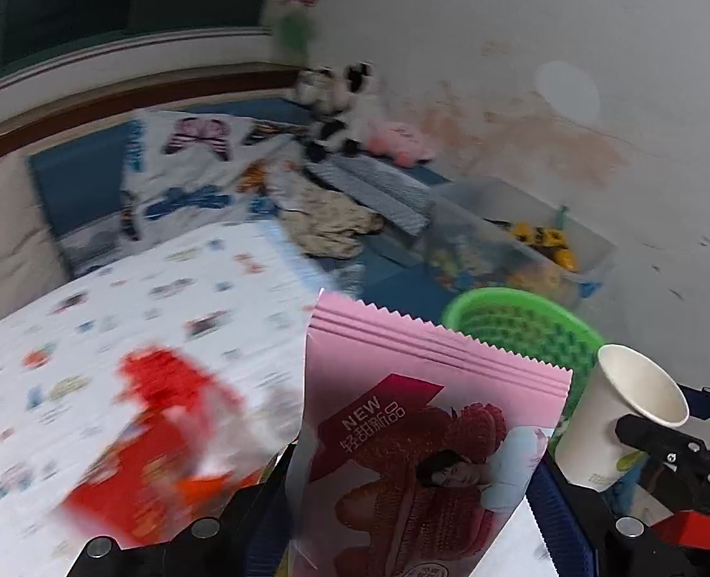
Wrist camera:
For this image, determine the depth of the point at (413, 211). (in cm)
109.1 centimeters
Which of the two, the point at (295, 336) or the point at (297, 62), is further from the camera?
the point at (297, 62)
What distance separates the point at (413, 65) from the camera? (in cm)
118.6 centimeters
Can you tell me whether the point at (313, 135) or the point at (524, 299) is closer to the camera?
the point at (524, 299)
